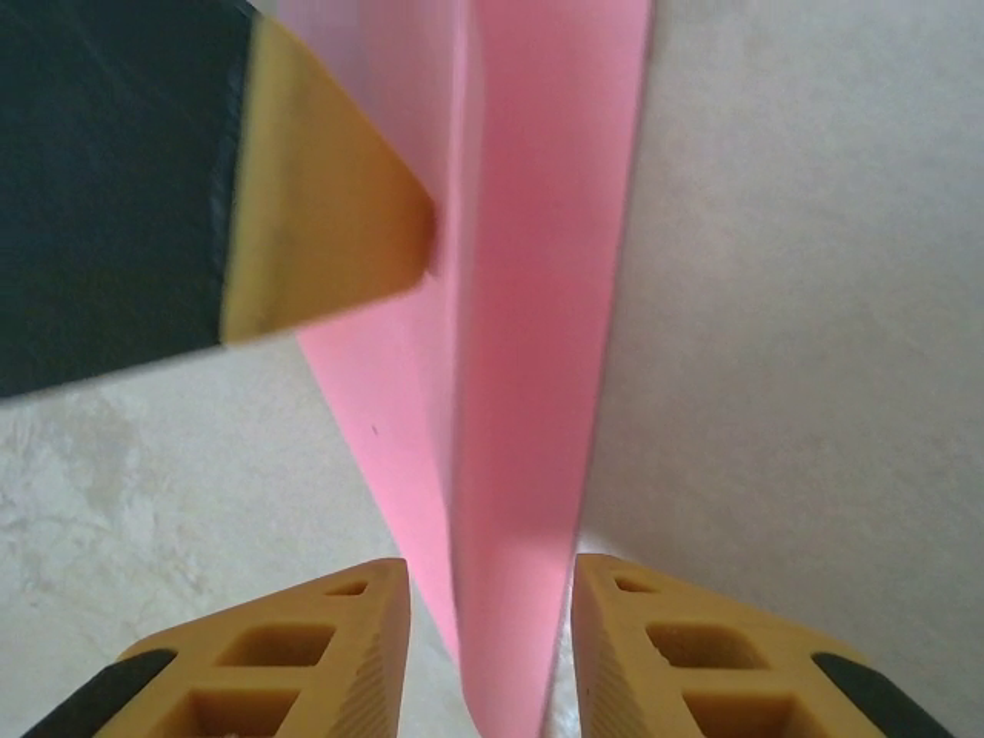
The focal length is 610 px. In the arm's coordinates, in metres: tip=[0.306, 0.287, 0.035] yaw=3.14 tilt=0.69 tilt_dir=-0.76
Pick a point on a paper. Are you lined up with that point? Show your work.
Paper: pixel (537, 385)
Going straight down, the gripper lands at: (555, 545)
Error right in the picture ≈ -0.003 m
Error up in the picture ≈ 0.030 m
Picture right, in the arm's axes = (cos(yaw), sin(yaw)) = (cos(3.14), sin(3.14)) = (-1.000, 0.002)
Picture up, in the arm's axes = (-sin(yaw), cos(yaw)) = (-0.002, -1.000)
Move = error right · picture right + error up · picture up = -0.003 · (-1.000, 0.002) + 0.030 · (-0.002, -1.000) = (0.003, -0.030) m
Target = tip + move = (0.306, 0.287) + (0.003, -0.030) = (0.309, 0.257) m
Length of the move = √(0.003² + (-0.030)²) = 0.030 m
Lined up (within 0.02 m)? 0.030 ≥ 0.02, so no
